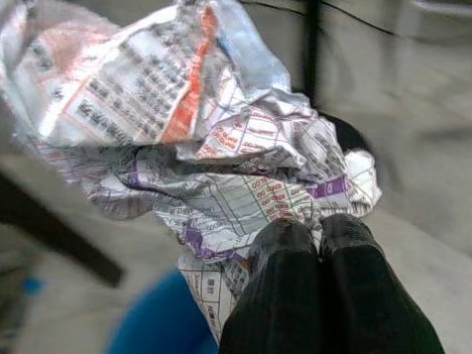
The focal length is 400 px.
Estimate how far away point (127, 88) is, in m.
0.096
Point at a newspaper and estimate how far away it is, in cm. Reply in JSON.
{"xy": [169, 114], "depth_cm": 10.2}
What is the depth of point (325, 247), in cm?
8.7
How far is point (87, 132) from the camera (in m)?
0.091
